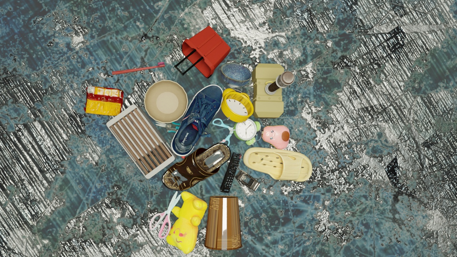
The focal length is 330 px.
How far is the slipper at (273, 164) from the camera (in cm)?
117.8
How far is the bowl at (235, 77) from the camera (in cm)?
118.0
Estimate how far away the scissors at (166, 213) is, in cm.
116.4
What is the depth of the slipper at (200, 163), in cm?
116.1
